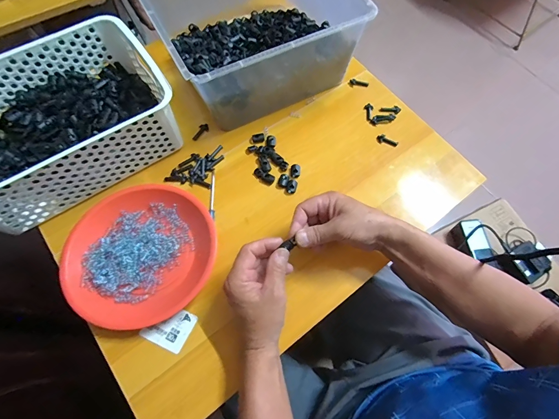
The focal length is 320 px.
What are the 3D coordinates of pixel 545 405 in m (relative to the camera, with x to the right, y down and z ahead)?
(0.219, 0.161, 0.240)

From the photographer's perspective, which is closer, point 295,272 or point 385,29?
point 295,272

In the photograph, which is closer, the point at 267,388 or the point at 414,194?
the point at 267,388

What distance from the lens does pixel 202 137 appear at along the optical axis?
0.55 metres

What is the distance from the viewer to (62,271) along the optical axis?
444 millimetres

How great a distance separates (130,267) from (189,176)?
156mm

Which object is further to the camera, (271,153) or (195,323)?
(271,153)

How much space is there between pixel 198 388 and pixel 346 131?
1.443ft

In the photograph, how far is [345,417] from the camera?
427 mm

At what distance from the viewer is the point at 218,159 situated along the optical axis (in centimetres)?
52.6

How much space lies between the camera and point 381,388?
1.361 feet

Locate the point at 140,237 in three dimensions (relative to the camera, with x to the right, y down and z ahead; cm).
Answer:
(-19.0, 3.9, 46.6)

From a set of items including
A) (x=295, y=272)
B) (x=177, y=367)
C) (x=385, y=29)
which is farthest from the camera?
(x=385, y=29)

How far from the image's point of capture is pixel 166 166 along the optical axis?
20.89 inches

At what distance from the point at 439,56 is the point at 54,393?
6.218 feet

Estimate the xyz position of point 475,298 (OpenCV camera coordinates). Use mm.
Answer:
(236, 108, 360)

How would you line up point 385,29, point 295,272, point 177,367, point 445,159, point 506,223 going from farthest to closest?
point 385,29 > point 506,223 > point 445,159 > point 295,272 > point 177,367

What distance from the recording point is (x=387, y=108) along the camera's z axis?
1.806ft

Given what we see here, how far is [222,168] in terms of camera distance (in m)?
0.52

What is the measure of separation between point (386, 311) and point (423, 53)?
161.2cm

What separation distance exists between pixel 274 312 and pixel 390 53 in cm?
180.8

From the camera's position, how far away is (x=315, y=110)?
0.56 meters

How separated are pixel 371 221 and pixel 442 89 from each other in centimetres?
170.8
